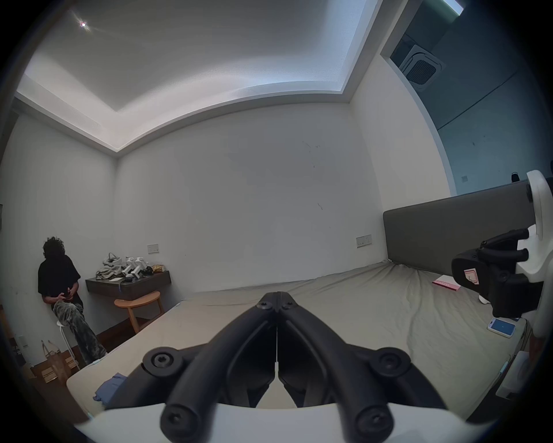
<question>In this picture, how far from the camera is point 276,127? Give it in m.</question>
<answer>1.53m</answer>
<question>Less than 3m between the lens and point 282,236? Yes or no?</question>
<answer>Yes</answer>
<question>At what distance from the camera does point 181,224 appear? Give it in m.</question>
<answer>1.48m</answer>
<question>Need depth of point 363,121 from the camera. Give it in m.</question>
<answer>1.42m</answer>
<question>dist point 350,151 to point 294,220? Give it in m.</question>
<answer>0.94m</answer>
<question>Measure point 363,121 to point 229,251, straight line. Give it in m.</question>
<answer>1.96m</answer>
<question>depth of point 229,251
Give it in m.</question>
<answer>1.46m</answer>
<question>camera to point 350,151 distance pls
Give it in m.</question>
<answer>1.51m</answer>
